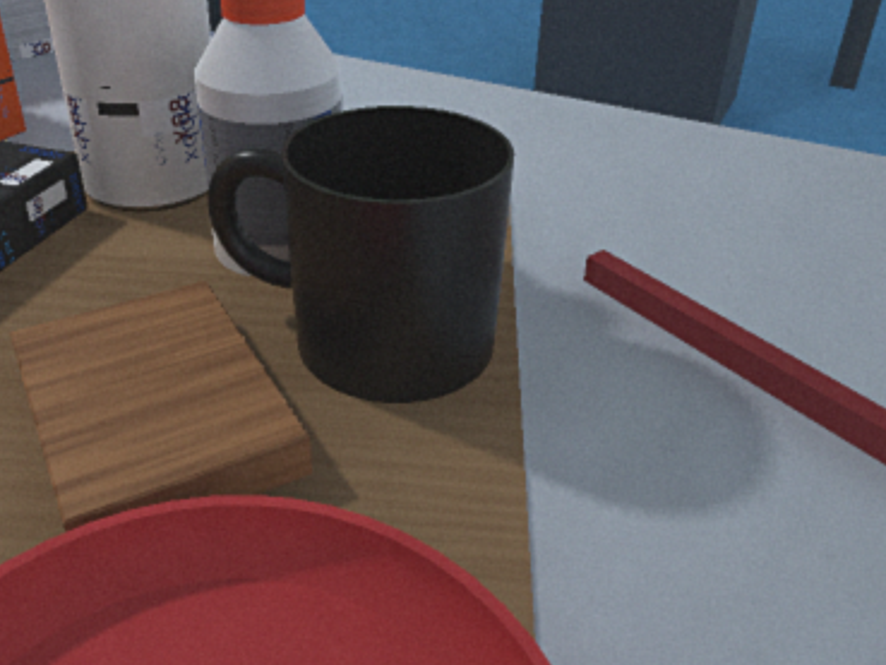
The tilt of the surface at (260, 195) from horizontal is 90 deg.
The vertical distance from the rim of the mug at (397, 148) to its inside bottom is 6.9 cm.
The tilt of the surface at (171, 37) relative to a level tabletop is 90 deg.
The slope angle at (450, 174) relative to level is 89 deg.
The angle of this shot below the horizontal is 36 deg.
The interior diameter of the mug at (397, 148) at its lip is 6.9 cm.
